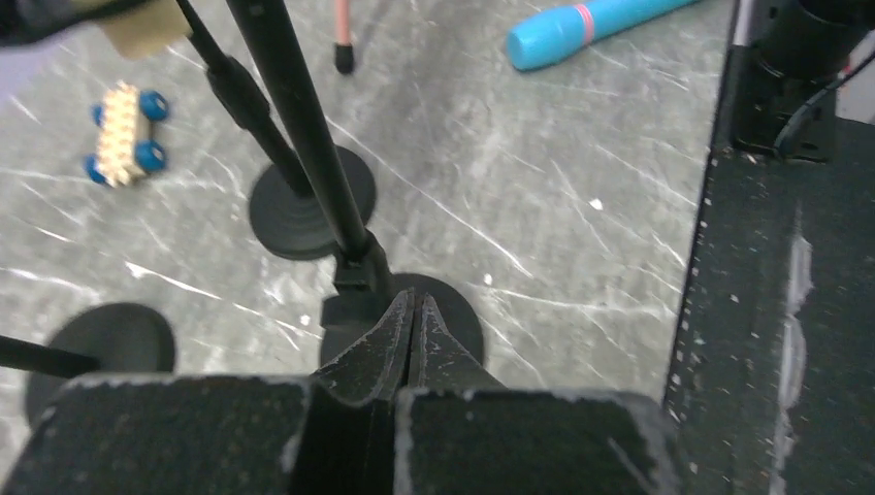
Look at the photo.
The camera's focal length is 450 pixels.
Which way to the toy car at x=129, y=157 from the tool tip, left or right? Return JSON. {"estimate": "left"}
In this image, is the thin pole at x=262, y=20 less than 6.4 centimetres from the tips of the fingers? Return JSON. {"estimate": false}
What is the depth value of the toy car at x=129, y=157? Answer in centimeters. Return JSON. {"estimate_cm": 39.6}
